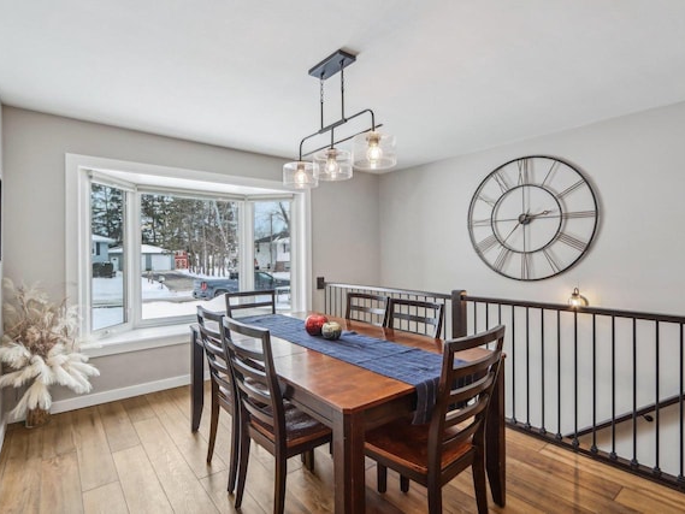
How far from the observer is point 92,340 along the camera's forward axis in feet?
9.85

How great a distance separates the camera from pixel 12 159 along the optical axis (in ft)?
9.21

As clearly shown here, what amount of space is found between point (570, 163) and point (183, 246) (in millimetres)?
3931

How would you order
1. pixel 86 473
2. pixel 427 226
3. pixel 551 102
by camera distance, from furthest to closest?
pixel 427 226 → pixel 551 102 → pixel 86 473

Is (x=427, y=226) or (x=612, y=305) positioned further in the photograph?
(x=427, y=226)

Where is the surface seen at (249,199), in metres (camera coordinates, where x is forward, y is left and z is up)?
(4.47, 1.10, 0.68)

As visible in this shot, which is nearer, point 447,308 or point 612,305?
point 612,305

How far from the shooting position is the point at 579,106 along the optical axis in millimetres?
3025

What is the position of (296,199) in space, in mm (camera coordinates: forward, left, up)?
(4618, 560, 704)

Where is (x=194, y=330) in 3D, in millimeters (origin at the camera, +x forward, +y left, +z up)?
(2622, 1034, -512)

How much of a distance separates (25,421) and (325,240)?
327 cm

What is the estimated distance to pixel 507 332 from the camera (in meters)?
4.12

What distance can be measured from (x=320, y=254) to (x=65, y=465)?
3.10 m

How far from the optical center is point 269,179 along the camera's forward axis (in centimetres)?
422

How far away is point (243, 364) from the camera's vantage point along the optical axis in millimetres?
1823

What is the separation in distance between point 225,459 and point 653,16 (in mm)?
3342

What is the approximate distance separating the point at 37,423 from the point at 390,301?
2772 mm

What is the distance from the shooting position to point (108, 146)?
3.22 meters

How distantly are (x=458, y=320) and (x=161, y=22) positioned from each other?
8.45 feet

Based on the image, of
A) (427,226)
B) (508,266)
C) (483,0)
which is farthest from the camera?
(427,226)

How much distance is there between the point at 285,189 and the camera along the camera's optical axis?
4.40m

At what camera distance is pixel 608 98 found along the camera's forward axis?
9.42ft
